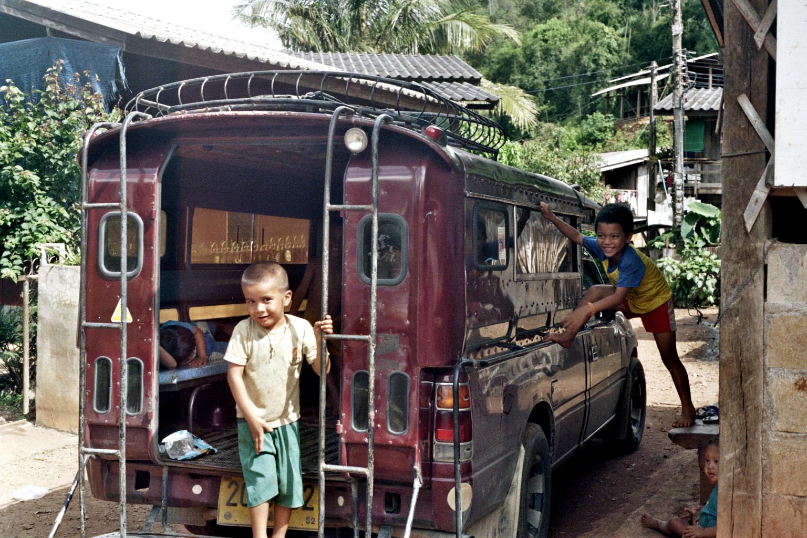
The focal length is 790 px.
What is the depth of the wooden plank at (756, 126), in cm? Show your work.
Opposite edges: (740, 95), (774, 151)
Actual size ≈ 32.4 cm
Size in the image = √((774 - 740)² + (151 - 95)²) = 66 px
Depth = focal length · actual size / size in the image = 790 · 32.4 / 66 = 387.8 cm
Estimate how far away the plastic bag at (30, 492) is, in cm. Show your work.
Opposite edges: (12, 496), (48, 488)
Actual size ≈ 29.5 cm
Size in the image = √((48 - 12)² + (496 - 488)²) = 37 px
Depth = focal length · actual size / size in the image = 790 · 29.5 / 37 = 629.9 cm
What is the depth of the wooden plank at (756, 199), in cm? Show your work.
Opposite edges: (773, 163), (744, 225)
Actual size ≈ 33.5 cm
Size in the image = √((773 - 744)² + (225 - 163)²) = 68 px
Depth = focal length · actual size / size in the image = 790 · 33.5 / 68 = 389.2 cm
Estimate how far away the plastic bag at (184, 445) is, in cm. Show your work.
Opposite edges: (159, 446), (217, 450)
Actual size ≈ 30.3 cm
Size in the image = √((217 - 159)² + (450 - 446)²) = 58 px
Depth = focal length · actual size / size in the image = 790 · 30.3 / 58 = 412.7 cm
